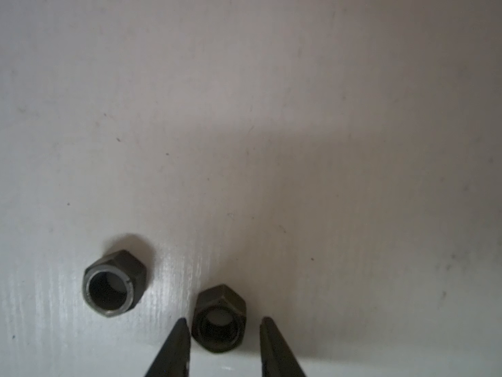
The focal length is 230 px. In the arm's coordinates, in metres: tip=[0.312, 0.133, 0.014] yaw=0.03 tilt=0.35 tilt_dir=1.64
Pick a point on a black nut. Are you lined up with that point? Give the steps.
Black nut: at (220, 308)
Going straight down, the gripper lands at: (224, 332)
Error right in the image ~ -0.002 m
Error up in the image ~ 0.012 m
Image right, in the arm's axes = (cos(yaw), sin(yaw)) = (cos(0.03), sin(0.03)) = (1.000, 0.030)
Image up, in the arm's axes = (-sin(yaw), cos(yaw)) = (-0.030, 1.000)
Move = error right * image right + error up * image up = -0.002 * (1.000, 0.030) + 0.012 * (-0.030, 1.000) = (-0.002, 0.012) m
New position = tip + move = (0.312, 0.133) + (-0.002, 0.012) = (0.310, 0.145) m
Length of the move = sqrt((-0.002)**2 + 0.012**2) = 0.012 m
Lined up (within 0.02 m)? 0.012 < 0.02, so yes
